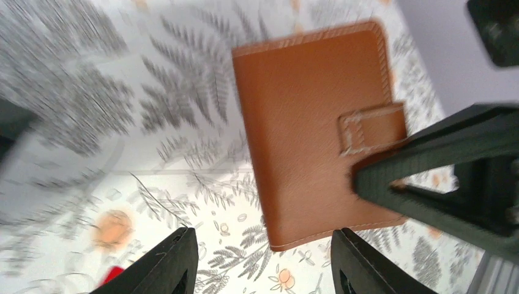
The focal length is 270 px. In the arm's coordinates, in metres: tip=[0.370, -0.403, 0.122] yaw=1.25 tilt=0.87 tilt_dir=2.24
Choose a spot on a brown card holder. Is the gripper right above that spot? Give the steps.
Brown card holder: pixel (323, 116)
Going straight down, the gripper lands at: (182, 230)
Offset right in the picture ≈ 0.030 m
Offset up in the picture ≈ 0.053 m
Picture right, in the arm's axes = (cos(yaw), sin(yaw)) = (cos(1.25), sin(1.25)) = (0.315, 0.949)
Picture up, in the arm's axes = (-sin(yaw), cos(yaw)) = (-0.949, 0.315)
Move = offset right × picture right + offset up × picture up = 0.030 × (0.315, 0.949) + 0.053 × (-0.949, 0.315) = (-0.041, 0.045) m
Target = tip + move = (0.370, -0.403) + (-0.041, 0.045) = (0.329, -0.358) m
Length of the move = √((-0.041)² + 0.045²) = 0.061 m
Lined up (within 0.02 m)? 0.061 ≥ 0.02, so no
